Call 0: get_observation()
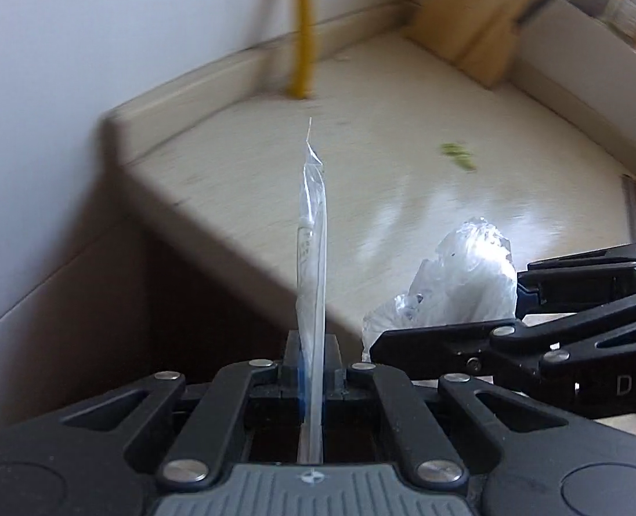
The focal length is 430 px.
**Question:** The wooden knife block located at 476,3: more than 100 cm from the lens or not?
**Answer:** No.

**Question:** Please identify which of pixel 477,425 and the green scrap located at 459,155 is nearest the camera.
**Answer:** Pixel 477,425 is closer.

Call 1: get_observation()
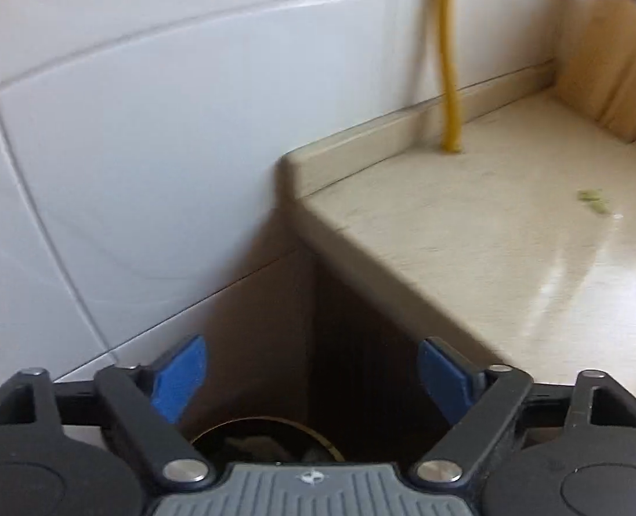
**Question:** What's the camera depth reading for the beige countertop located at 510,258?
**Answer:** The beige countertop located at 510,258 sits about 32.3 cm away.

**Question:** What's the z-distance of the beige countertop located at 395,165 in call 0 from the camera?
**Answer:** 35.8 cm from the camera.

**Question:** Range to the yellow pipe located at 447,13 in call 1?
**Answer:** About 36.0 cm.

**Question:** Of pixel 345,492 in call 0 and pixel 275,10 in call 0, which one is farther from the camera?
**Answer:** My answer is pixel 275,10 in call 0.

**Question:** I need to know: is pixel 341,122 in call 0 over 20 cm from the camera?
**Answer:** Yes.

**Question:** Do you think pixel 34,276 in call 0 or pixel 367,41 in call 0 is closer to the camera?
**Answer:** Pixel 34,276 in call 0.

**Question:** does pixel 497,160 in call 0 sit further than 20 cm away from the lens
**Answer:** Yes.

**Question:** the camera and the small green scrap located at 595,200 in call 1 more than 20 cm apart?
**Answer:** Yes.

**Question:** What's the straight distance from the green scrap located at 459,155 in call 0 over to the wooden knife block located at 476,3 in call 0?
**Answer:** Roughly 26.3 cm.

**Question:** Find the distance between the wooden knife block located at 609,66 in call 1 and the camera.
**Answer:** The wooden knife block located at 609,66 in call 1 sits about 46.7 cm away.

